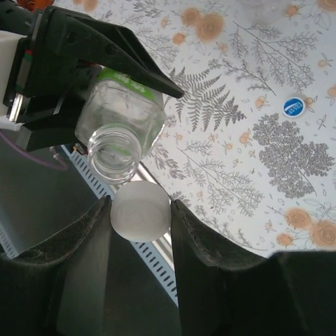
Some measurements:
### How deep is the blue cap at 295,105 relative to the fingertips, in the gripper's pointing direction? A rough figure will do. Write numbers in words.
twenty-three centimetres

### Where along the depth axis is the white cap at 141,211, counting from the camera? A rough figure will do. Write numbers in words.
fourteen centimetres

### How far left or right should I steer the arm to line up with the blue cap at 295,105? A rough figure will do. Write numbers in words.
right by twenty-one centimetres

